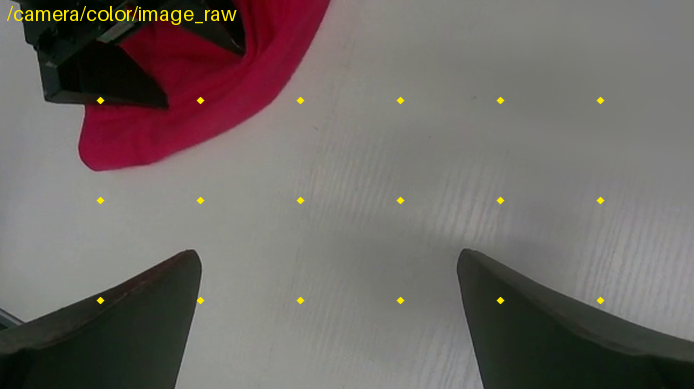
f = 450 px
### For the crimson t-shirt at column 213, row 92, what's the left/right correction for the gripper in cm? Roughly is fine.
8 to the left

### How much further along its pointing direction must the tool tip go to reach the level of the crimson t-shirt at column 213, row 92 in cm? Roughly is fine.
18

